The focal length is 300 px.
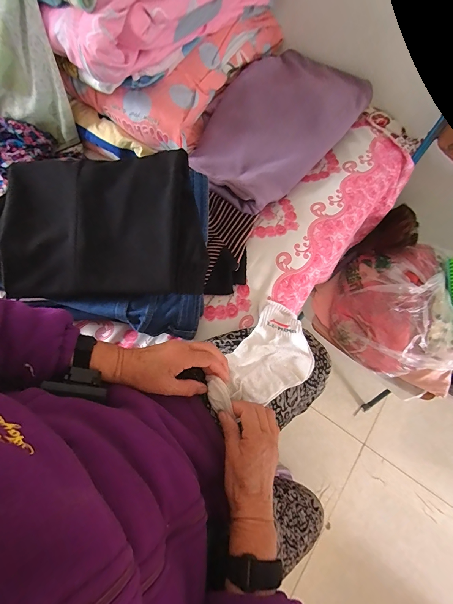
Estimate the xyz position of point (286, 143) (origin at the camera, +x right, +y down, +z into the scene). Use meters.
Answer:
(0.129, -0.338, 0.637)

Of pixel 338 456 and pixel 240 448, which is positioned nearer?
pixel 240 448

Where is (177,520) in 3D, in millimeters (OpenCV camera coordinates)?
(-47, 211, 287)

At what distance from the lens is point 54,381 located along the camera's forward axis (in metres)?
0.323

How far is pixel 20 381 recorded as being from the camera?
0.304m

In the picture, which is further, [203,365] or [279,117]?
[279,117]

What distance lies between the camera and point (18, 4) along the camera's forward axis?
45.2cm

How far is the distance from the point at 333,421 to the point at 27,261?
3.662 ft

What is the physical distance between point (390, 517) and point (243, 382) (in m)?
1.029

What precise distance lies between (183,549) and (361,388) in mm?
1048

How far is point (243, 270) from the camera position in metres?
0.583

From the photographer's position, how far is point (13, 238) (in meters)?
0.450

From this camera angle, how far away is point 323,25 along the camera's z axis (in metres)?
0.901

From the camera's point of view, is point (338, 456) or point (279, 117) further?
point (338, 456)

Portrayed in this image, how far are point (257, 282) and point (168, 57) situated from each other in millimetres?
462

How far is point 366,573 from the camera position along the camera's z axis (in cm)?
97.8

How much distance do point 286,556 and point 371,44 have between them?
1.366m

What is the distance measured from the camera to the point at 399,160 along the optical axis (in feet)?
2.308

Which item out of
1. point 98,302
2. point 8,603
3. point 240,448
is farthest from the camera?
point 98,302

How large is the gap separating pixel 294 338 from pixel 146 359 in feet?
0.864

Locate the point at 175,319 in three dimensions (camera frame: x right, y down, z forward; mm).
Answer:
(-86, 30, 505)

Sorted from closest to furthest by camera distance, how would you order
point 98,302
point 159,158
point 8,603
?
point 8,603, point 98,302, point 159,158

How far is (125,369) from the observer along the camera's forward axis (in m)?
0.363
